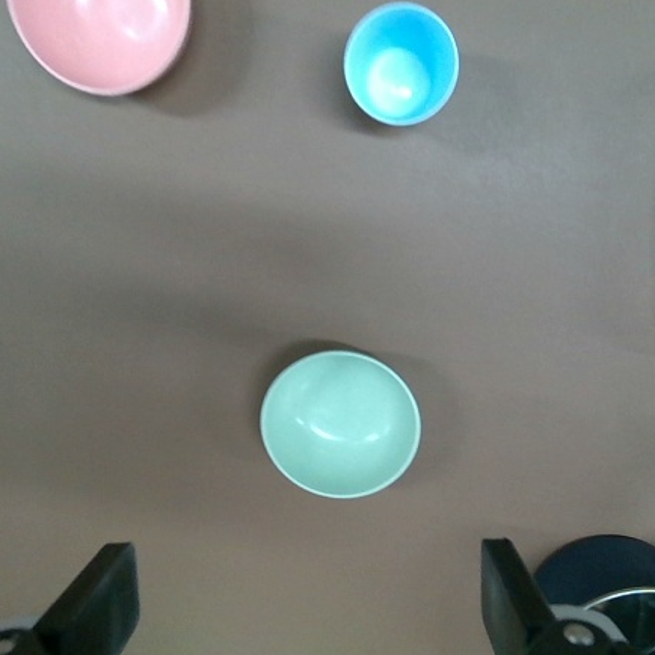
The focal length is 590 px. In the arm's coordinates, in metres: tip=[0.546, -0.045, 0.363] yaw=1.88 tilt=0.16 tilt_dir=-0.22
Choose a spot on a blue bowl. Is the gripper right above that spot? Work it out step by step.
Blue bowl: at (400, 64)
Spot straight below the gripper: (366, 297)
Offset right in the image ≈ 0.028 m
Offset up in the image ≈ 0.190 m
Image right, in the arm's axes = (cos(yaw), sin(yaw)) = (cos(1.88), sin(1.88)) = (-0.304, 0.953)
Image up, in the arm's axes = (-sin(yaw), cos(yaw)) = (-0.953, -0.304)
Move = offset right · image right + offset up · image up = 0.028 · (-0.304, 0.953) + 0.190 · (-0.953, -0.304) = (-0.190, -0.031) m
New position = tip + move = (0.546, -0.045) + (-0.190, -0.031) = (0.356, -0.076) m
Distance to move = √((-0.190)² + (-0.031)²) = 0.193 m
Lined up (within 0.02 m)? 0.193 ≥ 0.02, so no
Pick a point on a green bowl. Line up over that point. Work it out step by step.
Green bowl: at (340, 415)
Spot straight below the gripper: (366, 297)
Offset right in the image ≈ -0.024 m
Offset up in the image ≈ -0.110 m
Image right, in the arm's axes = (cos(yaw), sin(yaw)) = (cos(1.88), sin(1.88)) = (-0.304, 0.953)
Image up, in the arm's axes = (-sin(yaw), cos(yaw)) = (-0.953, -0.304)
Move = offset right · image right + offset up · image up = -0.024 · (-0.304, 0.953) + (-0.110) · (-0.953, -0.304) = (0.112, 0.011) m
New position = tip + move = (0.546, -0.045) + (0.112, 0.011) = (0.658, -0.034) m
Distance to move = √(0.112² + 0.011²) = 0.113 m
Lined up to begin with (within 0.02 m)? 0.113 ≥ 0.02, so no
